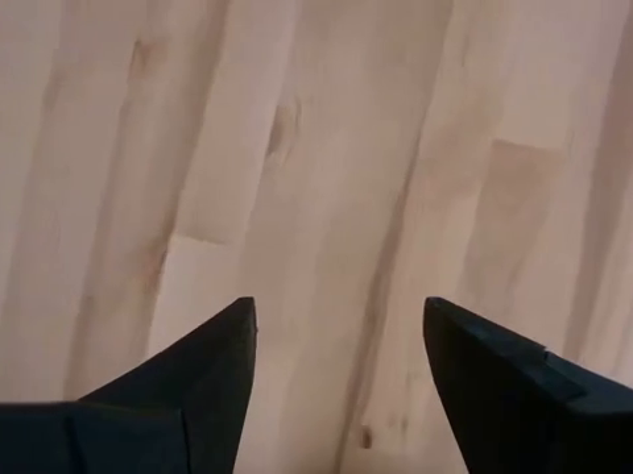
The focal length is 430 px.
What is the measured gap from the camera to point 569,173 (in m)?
0.28

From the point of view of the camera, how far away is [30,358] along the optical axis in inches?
10.39

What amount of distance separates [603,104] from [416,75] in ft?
0.41

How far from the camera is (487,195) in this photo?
27.9 cm

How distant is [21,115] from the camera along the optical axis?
0.25m

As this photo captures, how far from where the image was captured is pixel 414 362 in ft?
0.93

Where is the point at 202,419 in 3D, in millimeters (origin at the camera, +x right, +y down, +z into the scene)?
(-18, 28, 65)

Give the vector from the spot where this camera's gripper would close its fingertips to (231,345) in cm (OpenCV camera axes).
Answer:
(-2.3, 0.1, -3.0)

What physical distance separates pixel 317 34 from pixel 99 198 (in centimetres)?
16.8

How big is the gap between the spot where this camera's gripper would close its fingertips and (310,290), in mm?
167

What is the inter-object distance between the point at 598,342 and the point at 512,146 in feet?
0.47

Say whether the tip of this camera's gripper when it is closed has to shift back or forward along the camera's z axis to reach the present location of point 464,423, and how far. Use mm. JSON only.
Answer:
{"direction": "back", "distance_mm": 22}

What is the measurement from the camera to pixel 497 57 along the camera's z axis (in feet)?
0.90

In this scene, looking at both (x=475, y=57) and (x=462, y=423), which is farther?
(x=475, y=57)

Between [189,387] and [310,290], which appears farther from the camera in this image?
[310,290]

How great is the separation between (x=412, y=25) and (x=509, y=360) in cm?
24.9

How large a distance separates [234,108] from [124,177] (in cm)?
8.0

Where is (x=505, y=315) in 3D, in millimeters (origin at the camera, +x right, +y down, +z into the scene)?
(124, 52, 285)

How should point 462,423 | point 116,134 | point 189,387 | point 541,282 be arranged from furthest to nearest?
point 541,282, point 116,134, point 462,423, point 189,387

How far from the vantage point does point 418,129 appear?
0.27m

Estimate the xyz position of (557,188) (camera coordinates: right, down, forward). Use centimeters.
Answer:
(15.6, -3.1, 28.2)

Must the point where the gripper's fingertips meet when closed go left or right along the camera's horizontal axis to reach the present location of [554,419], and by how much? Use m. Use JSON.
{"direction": "right", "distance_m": 0.026}

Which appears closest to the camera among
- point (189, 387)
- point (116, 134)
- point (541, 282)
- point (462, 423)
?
point (189, 387)

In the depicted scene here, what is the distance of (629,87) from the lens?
28.1cm

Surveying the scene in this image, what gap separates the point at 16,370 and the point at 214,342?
261 mm

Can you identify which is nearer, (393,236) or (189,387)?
(189,387)

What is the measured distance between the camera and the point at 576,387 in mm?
63
